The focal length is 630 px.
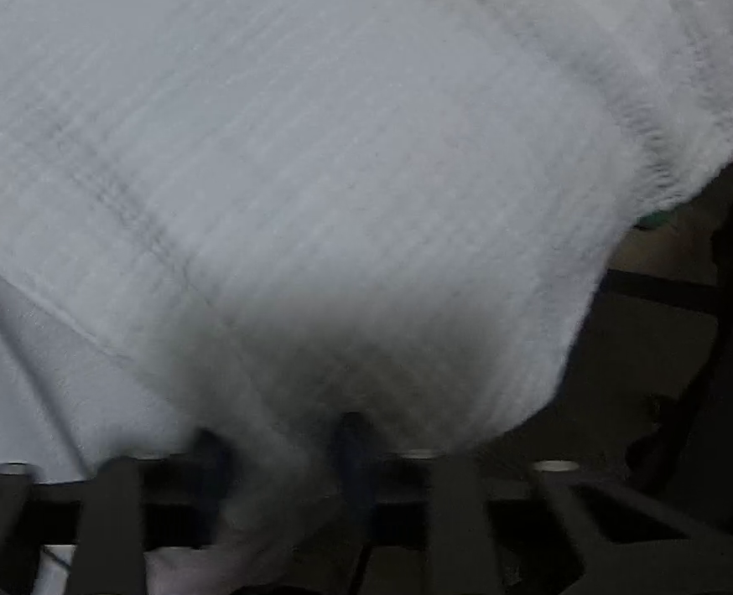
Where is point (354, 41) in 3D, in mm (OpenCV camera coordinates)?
(-2, -61, 142)

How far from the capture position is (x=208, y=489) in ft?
0.340

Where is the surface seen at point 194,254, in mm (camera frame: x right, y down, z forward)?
(-36, -9, 129)

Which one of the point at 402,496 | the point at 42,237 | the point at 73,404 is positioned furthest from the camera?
the point at 73,404

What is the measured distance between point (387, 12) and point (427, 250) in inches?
2.39

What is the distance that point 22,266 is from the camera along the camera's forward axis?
0.121m

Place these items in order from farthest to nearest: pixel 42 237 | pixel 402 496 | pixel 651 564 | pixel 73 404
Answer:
pixel 73 404
pixel 42 237
pixel 402 496
pixel 651 564

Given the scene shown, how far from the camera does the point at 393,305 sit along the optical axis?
14.0cm

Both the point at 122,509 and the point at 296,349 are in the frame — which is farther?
the point at 296,349

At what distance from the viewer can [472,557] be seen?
0.075 m

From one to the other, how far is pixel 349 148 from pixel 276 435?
6.5 centimetres

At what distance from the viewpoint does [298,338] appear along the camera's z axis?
0.132m

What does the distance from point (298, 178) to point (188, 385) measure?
0.050 m

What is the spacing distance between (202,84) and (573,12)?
0.107 metres

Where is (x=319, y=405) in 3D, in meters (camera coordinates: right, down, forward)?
(-0.010, 0.023, 0.135)

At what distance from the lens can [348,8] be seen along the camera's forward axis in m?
0.143

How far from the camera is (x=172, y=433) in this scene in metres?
0.142

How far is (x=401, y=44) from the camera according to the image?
14.5cm

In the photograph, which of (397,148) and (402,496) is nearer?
(402,496)

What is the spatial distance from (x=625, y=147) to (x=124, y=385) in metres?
0.153

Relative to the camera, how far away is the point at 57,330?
0.139 meters

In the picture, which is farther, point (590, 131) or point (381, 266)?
point (590, 131)

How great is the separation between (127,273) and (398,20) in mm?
90
